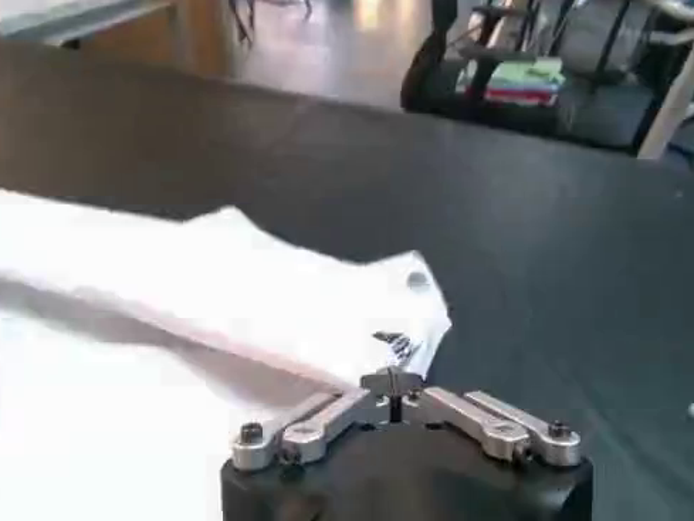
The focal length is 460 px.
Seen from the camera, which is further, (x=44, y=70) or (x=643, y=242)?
(x=44, y=70)

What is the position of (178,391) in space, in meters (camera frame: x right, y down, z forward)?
(-0.093, 0.072, 0.257)

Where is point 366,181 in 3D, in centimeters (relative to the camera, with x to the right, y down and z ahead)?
(2.0, -7.9, 46.2)

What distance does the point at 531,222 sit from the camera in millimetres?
423

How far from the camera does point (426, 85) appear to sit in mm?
1507

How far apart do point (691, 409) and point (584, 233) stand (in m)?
0.18

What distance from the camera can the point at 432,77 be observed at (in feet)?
4.87

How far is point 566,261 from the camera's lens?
1.250ft

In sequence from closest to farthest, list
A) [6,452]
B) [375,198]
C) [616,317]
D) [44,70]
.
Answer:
[6,452] < [616,317] < [375,198] < [44,70]

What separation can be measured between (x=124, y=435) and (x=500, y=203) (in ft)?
1.19

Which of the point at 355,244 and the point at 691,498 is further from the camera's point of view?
the point at 355,244

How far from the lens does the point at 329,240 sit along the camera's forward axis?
38.6 cm

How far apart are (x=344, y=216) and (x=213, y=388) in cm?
20.2

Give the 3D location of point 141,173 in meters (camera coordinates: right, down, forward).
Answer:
(-0.196, -0.083, 0.452)

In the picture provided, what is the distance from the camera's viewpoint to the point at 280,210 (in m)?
0.42

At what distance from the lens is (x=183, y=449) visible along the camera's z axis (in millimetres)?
234

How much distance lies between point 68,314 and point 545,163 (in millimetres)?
473

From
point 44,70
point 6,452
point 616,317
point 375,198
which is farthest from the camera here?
point 44,70

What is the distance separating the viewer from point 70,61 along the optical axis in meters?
0.67

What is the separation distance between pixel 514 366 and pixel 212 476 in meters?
0.19

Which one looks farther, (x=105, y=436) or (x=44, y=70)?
(x=44, y=70)

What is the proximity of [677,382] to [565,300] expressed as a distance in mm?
90

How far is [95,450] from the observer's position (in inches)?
9.10
